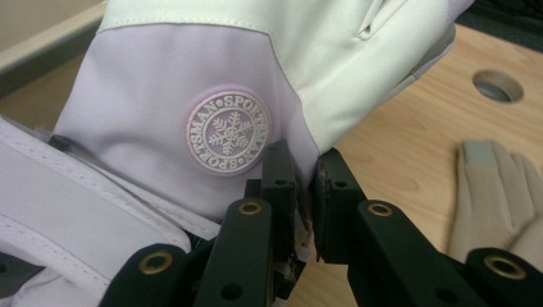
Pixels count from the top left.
Would moving the gripper rightward in the image take it from the round snowflake badge toward the glove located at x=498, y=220?
yes
Which way must the camera pan, right or left, for the glove to arrive at the middle of the frame?
right
If the round snowflake badge were picked up and set down right beside the glove, would it have moved mostly away from the camera or toward the camera?
away from the camera
If the items were listed from top to bottom as they appear in the image, would the round snowflake badge come before the glove?
yes
